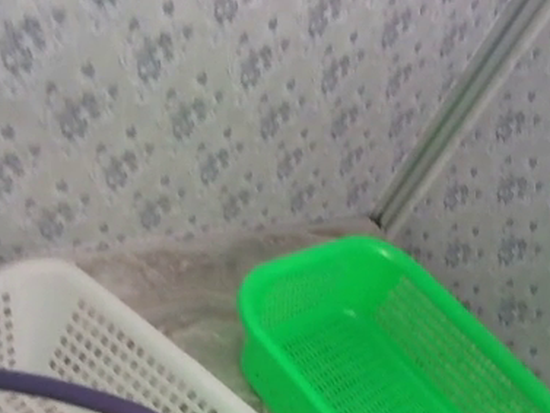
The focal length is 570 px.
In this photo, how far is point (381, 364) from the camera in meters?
0.656

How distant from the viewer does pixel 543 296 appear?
77.5 cm

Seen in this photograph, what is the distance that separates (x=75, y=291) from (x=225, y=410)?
0.153m

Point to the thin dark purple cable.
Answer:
(6, 384)

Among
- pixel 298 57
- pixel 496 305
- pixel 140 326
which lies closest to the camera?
pixel 140 326

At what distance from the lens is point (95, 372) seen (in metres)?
0.457

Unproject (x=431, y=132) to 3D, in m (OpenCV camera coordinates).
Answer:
(0.230, -0.109, 0.859)

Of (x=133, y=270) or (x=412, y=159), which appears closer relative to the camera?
(x=133, y=270)

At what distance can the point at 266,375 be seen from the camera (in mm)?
523

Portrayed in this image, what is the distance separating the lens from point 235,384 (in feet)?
1.840

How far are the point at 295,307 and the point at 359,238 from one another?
0.363ft

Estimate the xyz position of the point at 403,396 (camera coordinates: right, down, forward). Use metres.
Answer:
(0.144, 0.212, 0.631)

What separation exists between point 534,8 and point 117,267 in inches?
23.86

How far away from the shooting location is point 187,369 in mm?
423

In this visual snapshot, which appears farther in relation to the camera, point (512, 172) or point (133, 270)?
point (512, 172)

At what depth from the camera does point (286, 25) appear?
1.901 feet

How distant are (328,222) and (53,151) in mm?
460

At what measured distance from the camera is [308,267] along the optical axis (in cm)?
60.2
